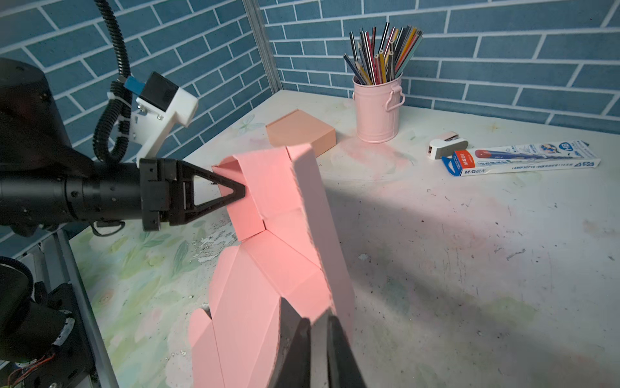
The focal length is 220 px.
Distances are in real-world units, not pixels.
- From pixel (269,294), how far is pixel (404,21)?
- 57.9 cm
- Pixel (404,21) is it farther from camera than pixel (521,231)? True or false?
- True
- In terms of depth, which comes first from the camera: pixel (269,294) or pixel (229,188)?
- Pixel (269,294)
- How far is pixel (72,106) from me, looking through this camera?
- 47.2 cm
